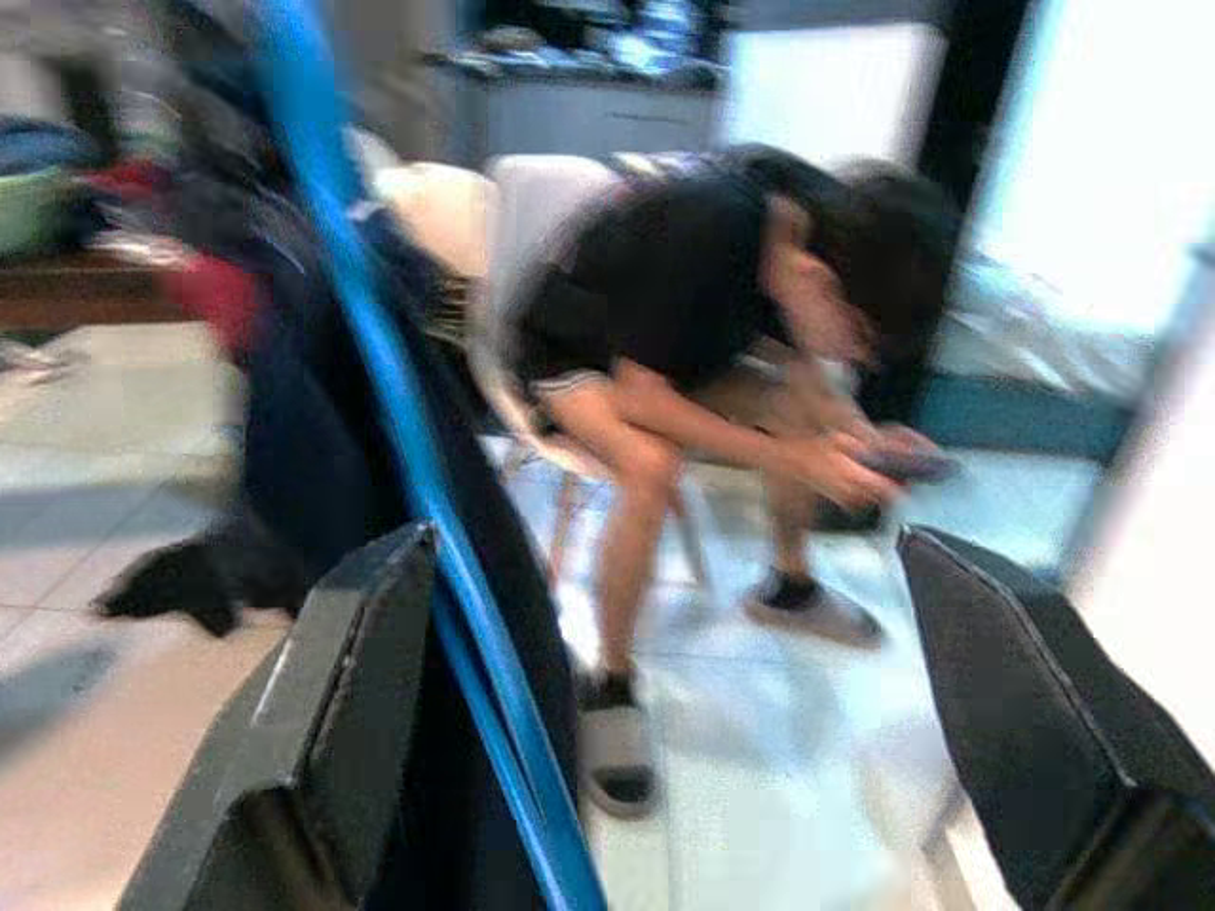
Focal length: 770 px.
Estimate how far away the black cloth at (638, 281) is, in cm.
94.5
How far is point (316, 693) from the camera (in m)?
0.07
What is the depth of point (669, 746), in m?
1.09
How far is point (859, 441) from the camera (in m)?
0.92
